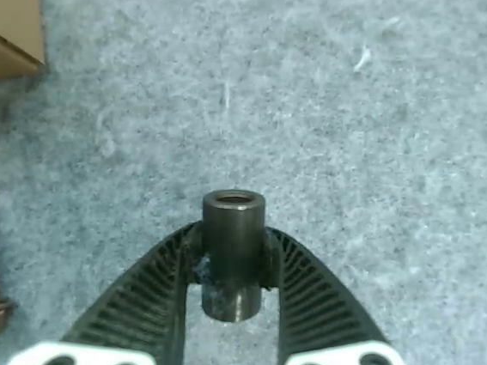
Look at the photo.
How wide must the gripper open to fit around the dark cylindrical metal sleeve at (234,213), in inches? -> about 0.6 in
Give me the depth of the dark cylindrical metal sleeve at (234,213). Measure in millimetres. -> about 109 mm
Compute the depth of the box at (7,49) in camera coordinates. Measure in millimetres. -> about 143 mm
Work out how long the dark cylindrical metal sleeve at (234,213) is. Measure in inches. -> about 1.5 in
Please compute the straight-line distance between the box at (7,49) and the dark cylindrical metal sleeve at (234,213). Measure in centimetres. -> about 10.8 cm
